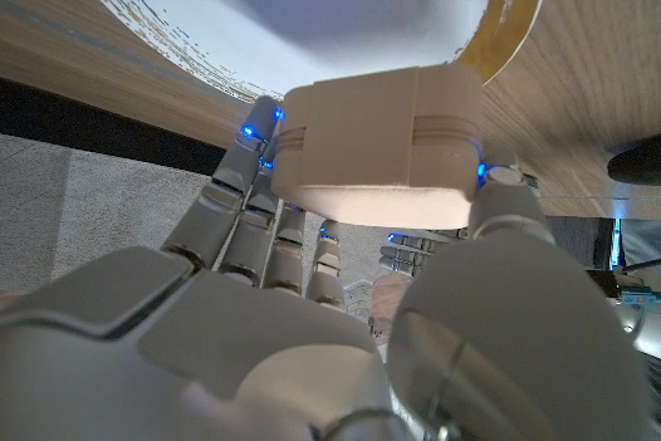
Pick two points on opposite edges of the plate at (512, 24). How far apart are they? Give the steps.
Physical size ~ 25.8 cm
Opposite edges: (150, 45), (520, 45)
Size in pixels = 520 - 150 = 370 px
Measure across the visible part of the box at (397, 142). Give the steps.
Physical size ~ 8.0 cm
Opposite edges: (279, 135), (474, 148)
Size in pixels = sqrt((474 - 279)**2 + (148 - 135)**2) = 195 px
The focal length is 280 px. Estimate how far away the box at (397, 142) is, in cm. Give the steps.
Depth = focal length * physical size / size in pixels = 280 * 8.0 / 195 = 11.5 cm
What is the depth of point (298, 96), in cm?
12.5
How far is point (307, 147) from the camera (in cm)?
12.0
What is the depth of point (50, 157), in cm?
38.6
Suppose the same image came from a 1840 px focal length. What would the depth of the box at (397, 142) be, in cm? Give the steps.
Depth = focal length * physical size / size in pixels = 1840 * 8.0 / 195 = 75.5 cm
